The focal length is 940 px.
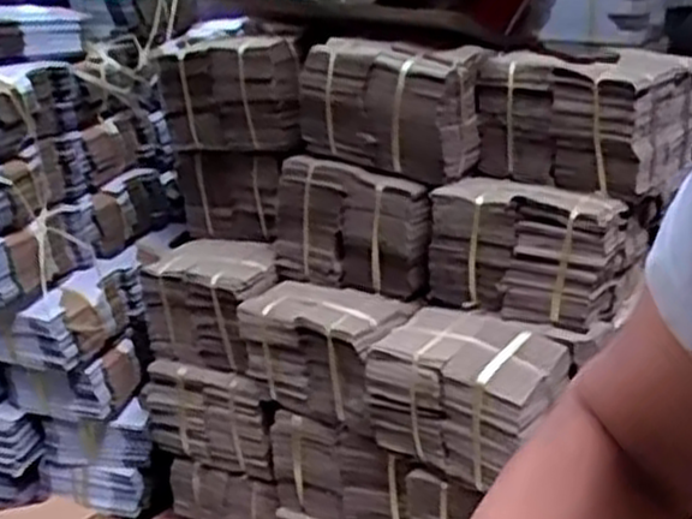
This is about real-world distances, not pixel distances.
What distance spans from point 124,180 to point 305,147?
53.0 centimetres

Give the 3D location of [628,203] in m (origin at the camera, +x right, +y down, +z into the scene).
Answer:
(0.397, -0.078, 1.323)

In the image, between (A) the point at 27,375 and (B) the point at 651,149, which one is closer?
(B) the point at 651,149

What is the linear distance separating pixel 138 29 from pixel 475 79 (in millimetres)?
928

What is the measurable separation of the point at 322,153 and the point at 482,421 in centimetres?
51.0

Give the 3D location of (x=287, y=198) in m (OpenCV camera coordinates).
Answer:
(-0.096, -0.100, 1.541)

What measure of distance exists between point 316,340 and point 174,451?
45.6 cm

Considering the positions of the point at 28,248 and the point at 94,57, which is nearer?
the point at 28,248

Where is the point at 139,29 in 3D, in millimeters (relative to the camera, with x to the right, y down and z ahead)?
(-447, -499, 2033)

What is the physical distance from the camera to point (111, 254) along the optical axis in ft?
6.01

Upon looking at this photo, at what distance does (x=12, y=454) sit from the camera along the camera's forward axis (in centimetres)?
176.6

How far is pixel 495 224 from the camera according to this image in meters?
1.30

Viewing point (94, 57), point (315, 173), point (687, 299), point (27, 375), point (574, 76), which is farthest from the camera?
point (94, 57)

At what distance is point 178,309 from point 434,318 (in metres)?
0.51

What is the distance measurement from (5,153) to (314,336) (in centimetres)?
62.7

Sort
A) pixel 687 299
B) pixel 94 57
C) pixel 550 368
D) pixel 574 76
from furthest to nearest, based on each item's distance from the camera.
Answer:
1. pixel 94 57
2. pixel 574 76
3. pixel 550 368
4. pixel 687 299

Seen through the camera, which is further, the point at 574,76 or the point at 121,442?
the point at 121,442

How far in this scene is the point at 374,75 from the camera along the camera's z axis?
1400 mm

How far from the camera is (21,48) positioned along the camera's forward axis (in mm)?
1672

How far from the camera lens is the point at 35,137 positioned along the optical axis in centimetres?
163.3

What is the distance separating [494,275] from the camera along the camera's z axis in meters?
1.33

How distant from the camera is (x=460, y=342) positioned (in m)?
1.26

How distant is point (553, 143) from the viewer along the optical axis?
135.9 cm
